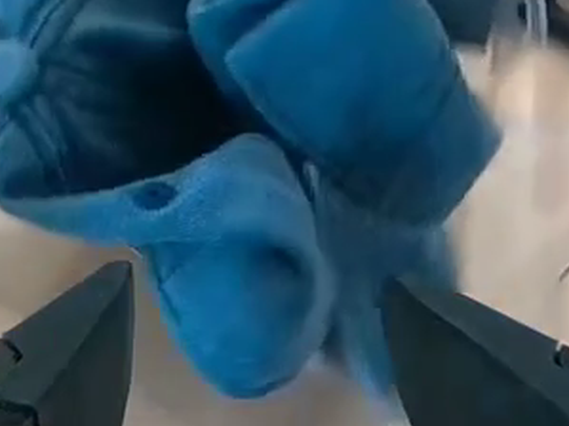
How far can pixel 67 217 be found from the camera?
135 millimetres

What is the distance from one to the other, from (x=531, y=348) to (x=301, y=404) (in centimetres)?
19.4

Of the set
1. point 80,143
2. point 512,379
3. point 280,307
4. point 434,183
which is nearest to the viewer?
point 512,379

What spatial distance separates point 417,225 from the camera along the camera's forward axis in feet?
0.610

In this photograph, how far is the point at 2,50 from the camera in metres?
0.148

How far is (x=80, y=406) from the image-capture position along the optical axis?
0.236ft

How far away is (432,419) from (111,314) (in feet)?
0.159

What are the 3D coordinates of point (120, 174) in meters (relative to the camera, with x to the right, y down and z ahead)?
(-0.045, -0.011, 0.163)

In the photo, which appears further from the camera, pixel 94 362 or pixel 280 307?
pixel 280 307

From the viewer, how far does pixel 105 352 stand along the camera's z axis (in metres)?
0.082

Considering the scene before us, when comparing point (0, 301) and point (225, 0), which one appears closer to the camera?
point (225, 0)

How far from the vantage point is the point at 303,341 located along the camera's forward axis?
0.139 metres

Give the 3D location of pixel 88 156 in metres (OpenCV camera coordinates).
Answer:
(-0.052, -0.015, 0.156)

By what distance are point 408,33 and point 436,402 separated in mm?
93

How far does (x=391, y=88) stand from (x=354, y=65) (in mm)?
12

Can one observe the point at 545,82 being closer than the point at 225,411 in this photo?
No

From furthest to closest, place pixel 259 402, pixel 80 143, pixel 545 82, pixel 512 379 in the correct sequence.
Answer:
pixel 545 82
pixel 259 402
pixel 80 143
pixel 512 379

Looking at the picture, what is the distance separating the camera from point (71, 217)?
13.4cm

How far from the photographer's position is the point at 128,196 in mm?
130

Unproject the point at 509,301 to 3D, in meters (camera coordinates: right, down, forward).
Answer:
(0.123, 0.049, 0.361)

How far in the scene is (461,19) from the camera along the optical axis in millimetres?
292
